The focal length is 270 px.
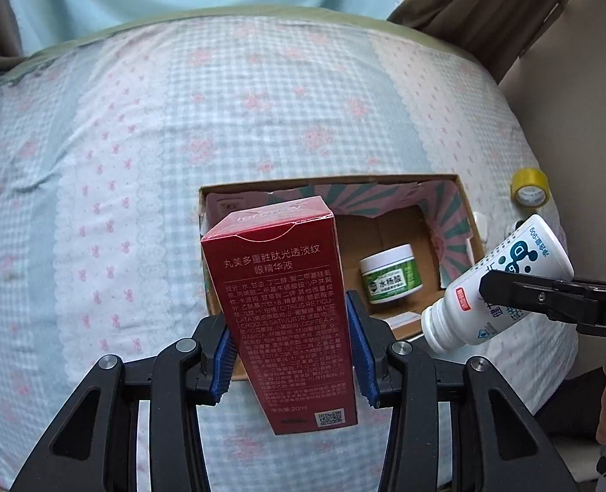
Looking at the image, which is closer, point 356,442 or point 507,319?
point 507,319

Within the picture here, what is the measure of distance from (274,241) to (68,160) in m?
0.423

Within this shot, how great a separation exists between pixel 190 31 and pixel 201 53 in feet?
0.272

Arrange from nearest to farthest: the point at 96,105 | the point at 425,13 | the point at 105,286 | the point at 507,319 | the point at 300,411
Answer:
the point at 300,411, the point at 507,319, the point at 105,286, the point at 96,105, the point at 425,13

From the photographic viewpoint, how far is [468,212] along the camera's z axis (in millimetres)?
293

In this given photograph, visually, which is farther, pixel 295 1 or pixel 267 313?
pixel 295 1

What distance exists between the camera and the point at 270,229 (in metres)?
0.072

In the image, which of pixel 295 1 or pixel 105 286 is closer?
pixel 105 286

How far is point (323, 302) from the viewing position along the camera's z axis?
8.0 cm

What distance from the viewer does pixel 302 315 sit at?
0.266ft

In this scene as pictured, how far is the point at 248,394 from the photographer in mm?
278

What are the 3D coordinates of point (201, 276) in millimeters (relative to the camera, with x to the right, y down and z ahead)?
(-117, 36, 299)

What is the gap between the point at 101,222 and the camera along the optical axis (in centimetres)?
28.0

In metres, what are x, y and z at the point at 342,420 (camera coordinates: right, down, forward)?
(0.017, 0.075, 0.098)

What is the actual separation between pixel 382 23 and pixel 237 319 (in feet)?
2.505

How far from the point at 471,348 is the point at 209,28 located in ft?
2.453

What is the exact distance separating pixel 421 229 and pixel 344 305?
341mm

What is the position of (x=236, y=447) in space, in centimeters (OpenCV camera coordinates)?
(-7.7, 24.7, 25.6)

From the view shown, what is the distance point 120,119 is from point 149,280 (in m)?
0.256

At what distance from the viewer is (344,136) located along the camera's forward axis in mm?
385

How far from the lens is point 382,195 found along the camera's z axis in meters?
0.304

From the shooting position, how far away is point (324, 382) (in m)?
0.090

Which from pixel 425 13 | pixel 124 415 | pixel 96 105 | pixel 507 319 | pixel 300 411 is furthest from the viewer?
pixel 425 13
